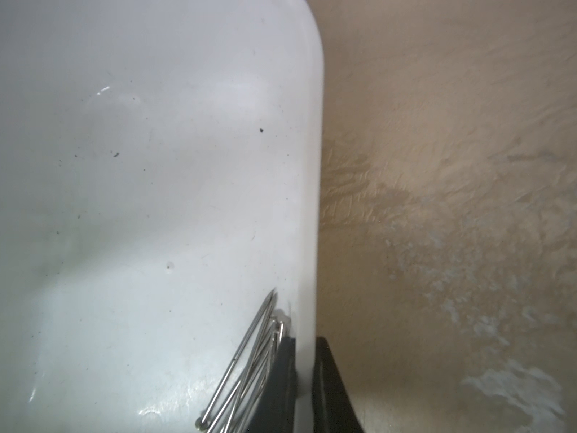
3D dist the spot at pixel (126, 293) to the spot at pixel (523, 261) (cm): 21.8
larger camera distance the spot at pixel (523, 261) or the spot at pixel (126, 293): spot at pixel (126, 293)
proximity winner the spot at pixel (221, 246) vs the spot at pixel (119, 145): spot at pixel (221, 246)
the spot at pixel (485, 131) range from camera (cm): 11.6
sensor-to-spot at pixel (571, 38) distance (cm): 10.8
